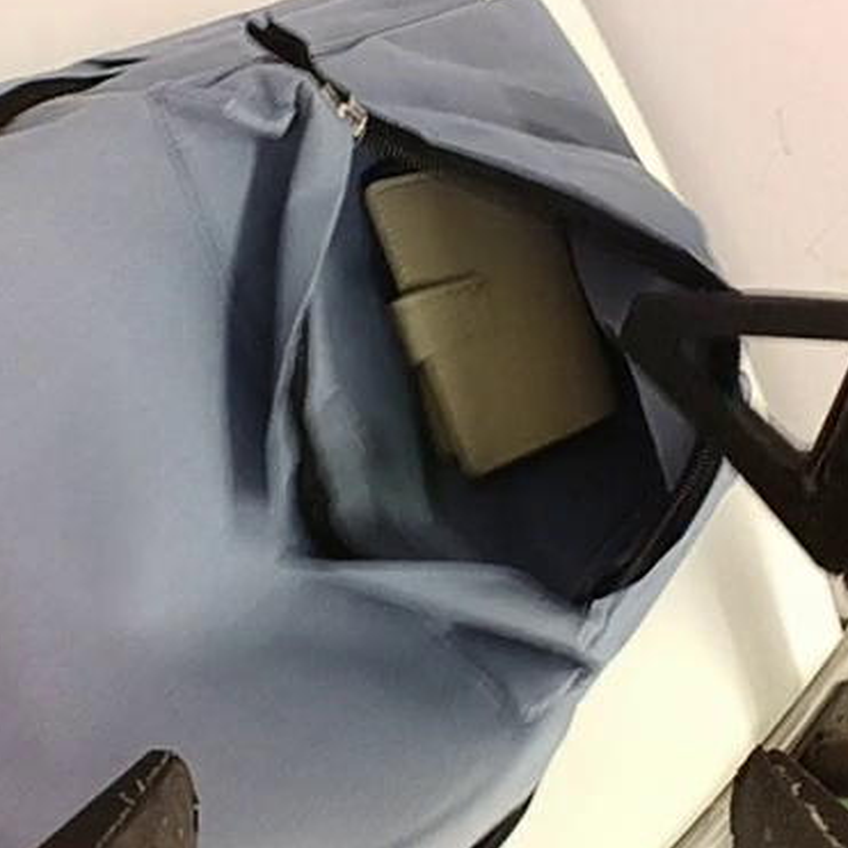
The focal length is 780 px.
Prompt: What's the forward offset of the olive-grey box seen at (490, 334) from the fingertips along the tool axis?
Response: 155 mm

